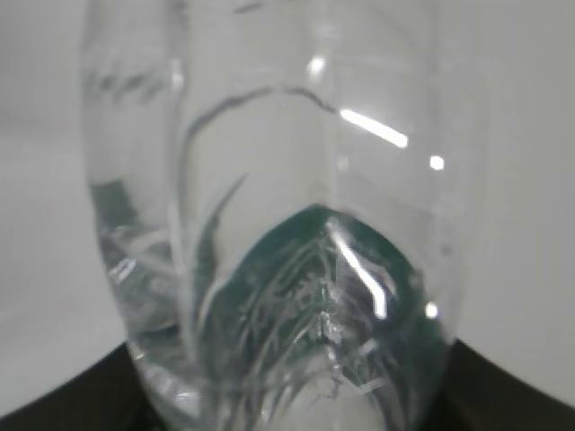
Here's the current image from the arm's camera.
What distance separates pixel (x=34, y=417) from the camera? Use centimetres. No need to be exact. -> 6 cm
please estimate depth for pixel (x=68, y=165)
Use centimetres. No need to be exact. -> 25 cm
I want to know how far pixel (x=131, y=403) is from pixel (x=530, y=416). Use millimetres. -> 56 mm
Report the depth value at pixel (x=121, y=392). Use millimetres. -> 68 mm
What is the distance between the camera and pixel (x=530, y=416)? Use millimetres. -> 60 mm
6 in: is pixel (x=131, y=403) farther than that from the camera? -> no
